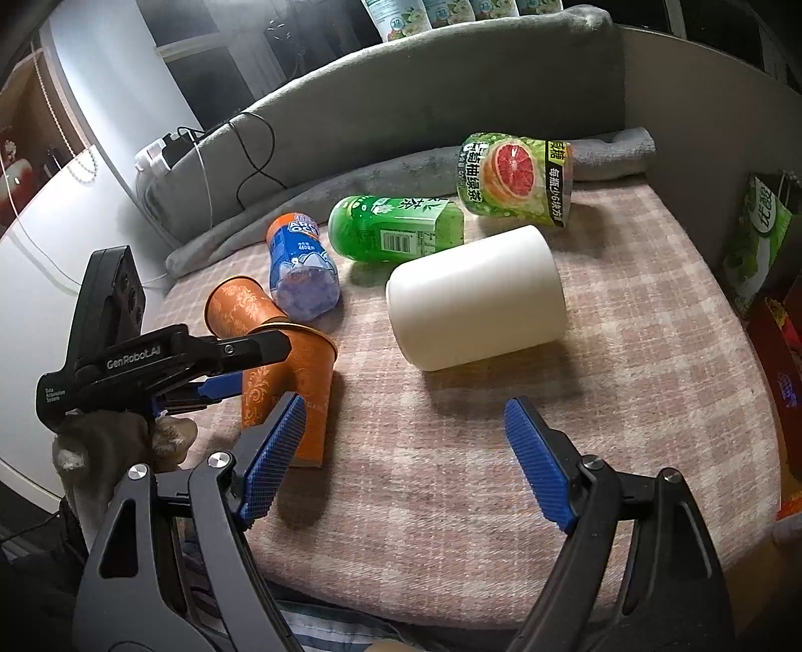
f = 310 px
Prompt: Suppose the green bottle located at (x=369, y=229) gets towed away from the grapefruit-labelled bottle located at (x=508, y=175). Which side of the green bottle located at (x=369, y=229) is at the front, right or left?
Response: left

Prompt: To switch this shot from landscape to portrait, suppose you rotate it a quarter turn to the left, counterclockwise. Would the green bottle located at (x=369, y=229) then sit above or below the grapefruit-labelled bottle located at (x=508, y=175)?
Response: below

